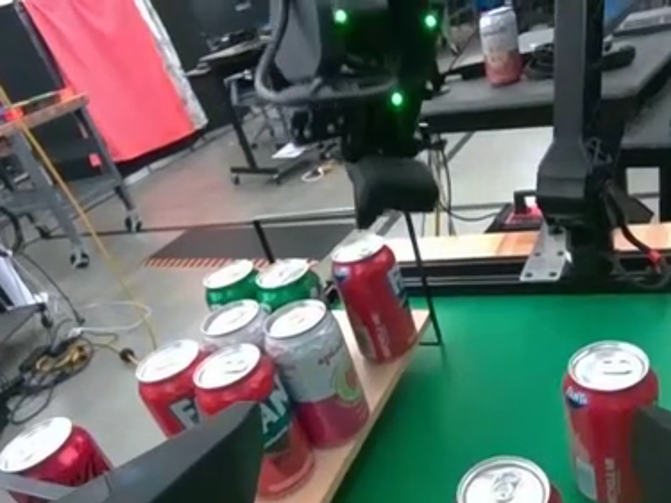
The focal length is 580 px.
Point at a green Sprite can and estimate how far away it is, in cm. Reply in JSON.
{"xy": [288, 283], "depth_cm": 54.5}
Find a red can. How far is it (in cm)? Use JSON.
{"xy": [54, 455], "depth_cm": 41.3}
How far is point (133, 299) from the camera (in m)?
3.198
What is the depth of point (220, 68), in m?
4.081
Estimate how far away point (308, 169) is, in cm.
434.4
